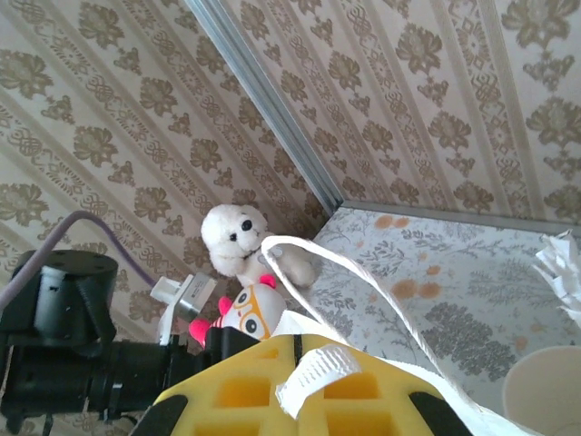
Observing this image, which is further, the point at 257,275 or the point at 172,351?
the point at 257,275

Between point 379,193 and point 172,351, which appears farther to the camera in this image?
point 379,193

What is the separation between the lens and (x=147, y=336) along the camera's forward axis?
2.231 ft

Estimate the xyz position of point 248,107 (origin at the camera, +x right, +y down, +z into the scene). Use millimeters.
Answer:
(-95, -233, 750)

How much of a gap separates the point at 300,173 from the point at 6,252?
22.66 inches

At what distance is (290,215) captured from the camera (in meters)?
0.850

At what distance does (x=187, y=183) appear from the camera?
2.274 feet

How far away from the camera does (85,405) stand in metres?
0.278

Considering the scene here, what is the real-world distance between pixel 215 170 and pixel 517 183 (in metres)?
0.534

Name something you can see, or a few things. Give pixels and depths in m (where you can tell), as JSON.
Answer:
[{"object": "cord handle", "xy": [272, 242]}, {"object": "slim white straw", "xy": [320, 372], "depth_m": 0.065}]

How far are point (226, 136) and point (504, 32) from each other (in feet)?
1.657

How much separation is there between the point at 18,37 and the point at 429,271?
72.1 centimetres

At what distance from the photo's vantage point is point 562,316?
41.8 centimetres

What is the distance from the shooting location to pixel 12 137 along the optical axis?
52.7 cm

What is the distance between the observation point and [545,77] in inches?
15.75

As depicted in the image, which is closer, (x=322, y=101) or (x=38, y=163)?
(x=38, y=163)

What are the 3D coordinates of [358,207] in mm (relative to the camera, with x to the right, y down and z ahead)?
(150, -23, 821)

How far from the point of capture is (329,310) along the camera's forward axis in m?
0.627
